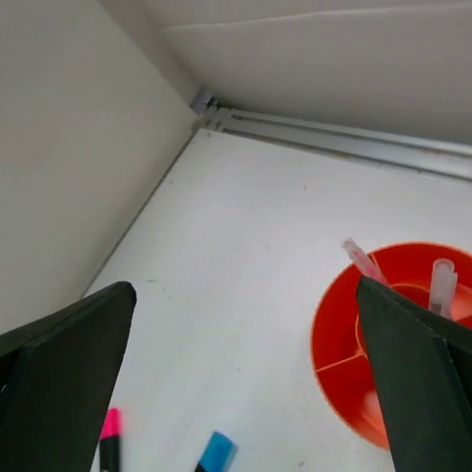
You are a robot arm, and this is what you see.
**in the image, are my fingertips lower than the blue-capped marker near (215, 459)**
no

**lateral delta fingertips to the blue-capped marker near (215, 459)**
1.5 inches to the left

